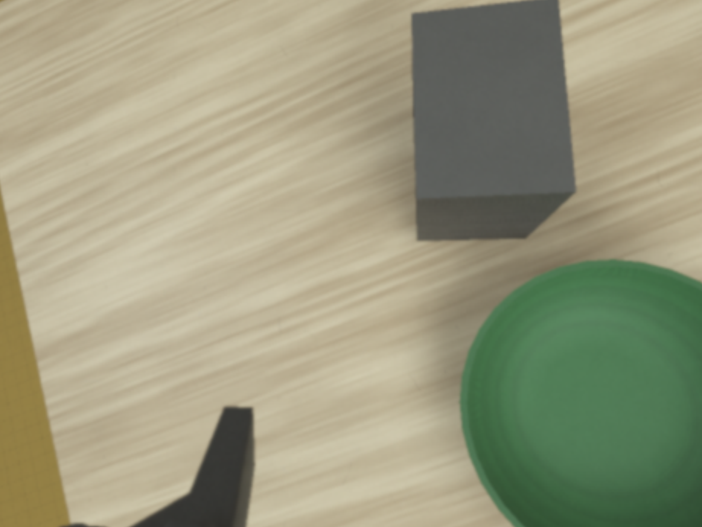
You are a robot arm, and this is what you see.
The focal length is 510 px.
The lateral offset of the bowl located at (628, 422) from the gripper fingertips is 3.8 in to the right.
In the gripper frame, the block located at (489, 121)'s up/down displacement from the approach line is 1.9 in up.
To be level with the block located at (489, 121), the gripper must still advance 4.0 in.
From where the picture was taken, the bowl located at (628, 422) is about 8.6 in away.
